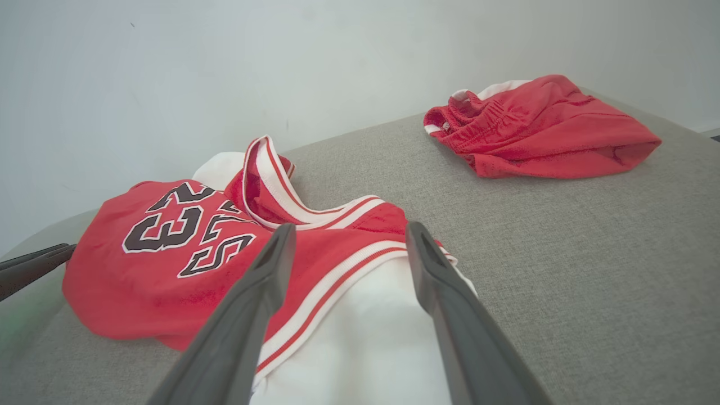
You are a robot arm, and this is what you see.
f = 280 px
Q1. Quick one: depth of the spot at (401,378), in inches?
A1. I'd say 5.5 in.

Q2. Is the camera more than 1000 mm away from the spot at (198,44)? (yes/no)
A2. no

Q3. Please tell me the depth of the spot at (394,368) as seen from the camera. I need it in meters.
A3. The camera is 0.144 m from the spot at (394,368).

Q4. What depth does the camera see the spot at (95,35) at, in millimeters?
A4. 460 mm from the camera.

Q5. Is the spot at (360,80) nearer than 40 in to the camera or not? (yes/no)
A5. yes

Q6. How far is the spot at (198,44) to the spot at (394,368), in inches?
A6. It comes to 23.8 in.

